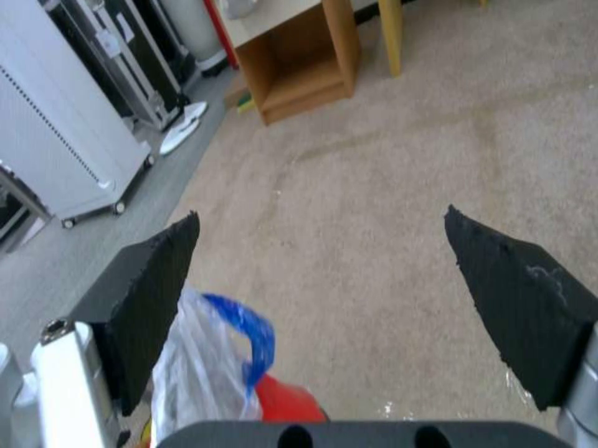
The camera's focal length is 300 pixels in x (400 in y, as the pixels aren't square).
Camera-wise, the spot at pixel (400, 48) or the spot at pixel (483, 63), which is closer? The spot at pixel (483, 63) is nearer the lens.
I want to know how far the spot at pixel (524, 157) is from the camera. It's 26.6 in away.
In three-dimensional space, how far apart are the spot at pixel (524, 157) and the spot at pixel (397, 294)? I'd say 14.7 in.
